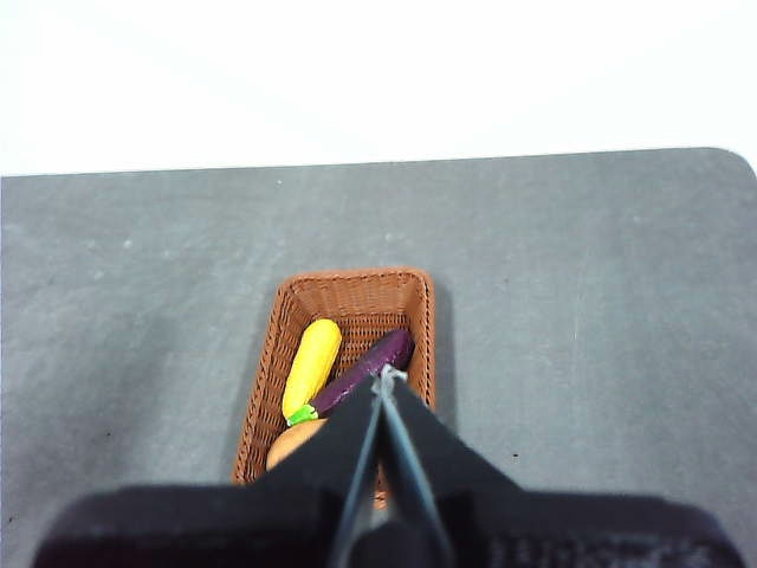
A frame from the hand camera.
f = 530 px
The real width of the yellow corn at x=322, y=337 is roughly 0.041 m.
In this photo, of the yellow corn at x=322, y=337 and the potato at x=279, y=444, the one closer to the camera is the potato.
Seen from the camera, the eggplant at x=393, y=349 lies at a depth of 0.586 m.
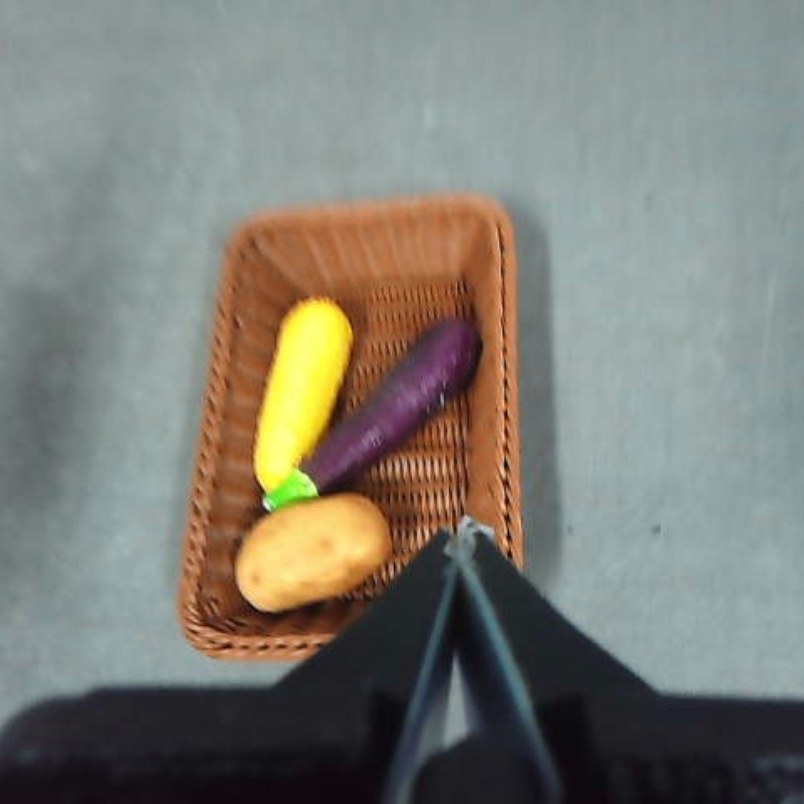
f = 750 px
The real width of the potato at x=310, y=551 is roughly 0.054 m.
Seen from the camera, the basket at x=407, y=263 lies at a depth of 0.526 m.
